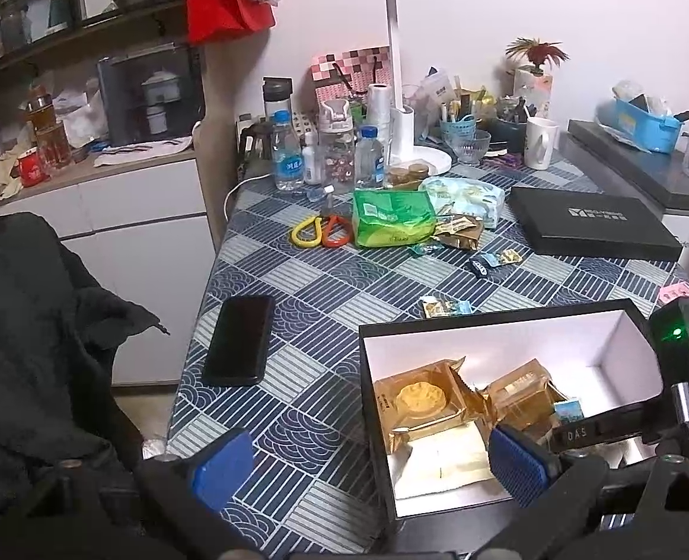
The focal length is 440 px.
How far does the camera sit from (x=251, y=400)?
1.610 ft

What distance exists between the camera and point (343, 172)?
2.890 feet

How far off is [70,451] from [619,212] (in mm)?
993

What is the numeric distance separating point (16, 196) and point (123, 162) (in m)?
0.336

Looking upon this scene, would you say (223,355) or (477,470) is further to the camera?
(223,355)

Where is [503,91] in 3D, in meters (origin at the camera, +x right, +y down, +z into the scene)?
(0.477, -0.591, 1.213)

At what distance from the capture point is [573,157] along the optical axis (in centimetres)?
123.9

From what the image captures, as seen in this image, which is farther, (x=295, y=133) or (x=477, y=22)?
(x=477, y=22)

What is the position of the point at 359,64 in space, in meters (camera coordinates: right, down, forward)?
(0.033, -0.571, 1.073)

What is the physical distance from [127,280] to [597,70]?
5.069ft

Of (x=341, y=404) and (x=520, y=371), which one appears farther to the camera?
(x=341, y=404)

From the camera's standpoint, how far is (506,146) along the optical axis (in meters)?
1.067

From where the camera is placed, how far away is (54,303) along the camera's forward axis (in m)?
0.471

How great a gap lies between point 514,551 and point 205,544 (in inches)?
2.02

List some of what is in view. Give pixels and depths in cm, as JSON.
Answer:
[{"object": "flat black case", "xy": [595, 222], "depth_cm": 72.6}, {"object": "green packet", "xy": [394, 219], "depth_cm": 71.1}, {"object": "black phone", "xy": [241, 337], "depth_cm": 56.1}]

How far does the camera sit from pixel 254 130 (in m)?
0.959

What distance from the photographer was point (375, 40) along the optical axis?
1.125 metres

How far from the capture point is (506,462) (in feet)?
0.381
